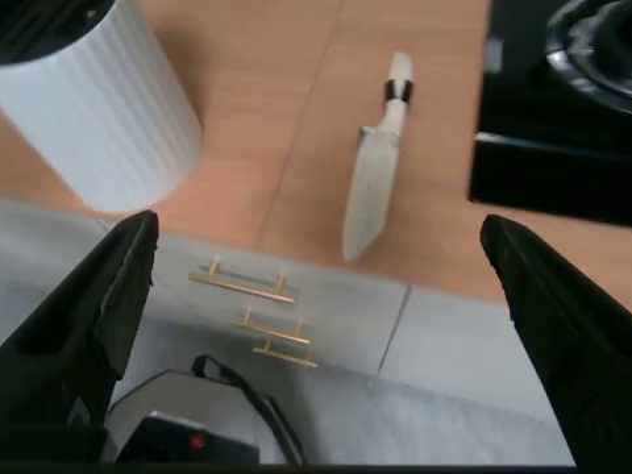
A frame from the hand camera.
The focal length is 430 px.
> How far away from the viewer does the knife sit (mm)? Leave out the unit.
415
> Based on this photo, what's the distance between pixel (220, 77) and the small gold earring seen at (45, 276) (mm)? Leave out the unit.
small gold earring not found
